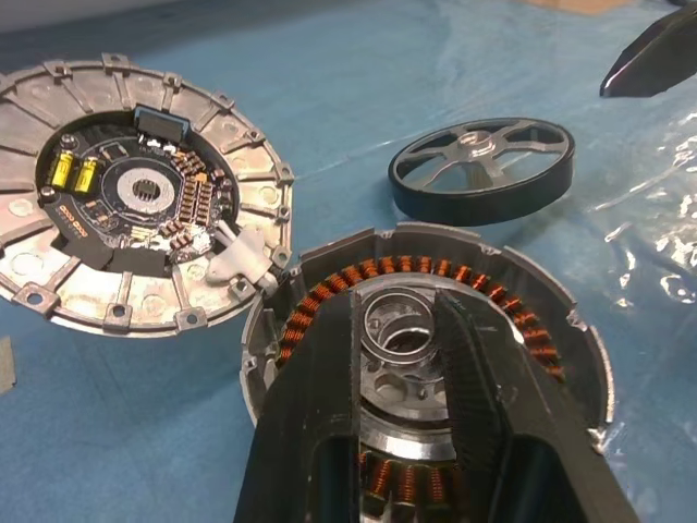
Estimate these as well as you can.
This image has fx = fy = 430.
Input: Estimate the distance that separates the spot at (511, 381) and the spot at (442, 271). Give it in cm. Tell me briefly.
Output: 7.0 centimeters
Input: How far back from the lens is the spot at (430, 277) in cm? Tell me briefly.
Output: Depth: 13.3 centimeters.
Input: Find the distance between the spot at (456, 425) and the camera. Give it in cm. Tell me briefly.
Output: Estimated at 7.7 centimeters.
Input: Range to the spot at (552, 137) in cm? Tell me briefly.
Output: Its depth is about 19.0 centimeters.
Input: What is the depth value of the spot at (176, 360) in cm? Tell me briefly.
Output: About 15.4 centimeters from the camera.
Input: Work out which of the spot at (260, 304) and the spot at (511, 381) is closer to the camera. Tell me briefly.
Output: It looks like the spot at (511, 381) is nearer.
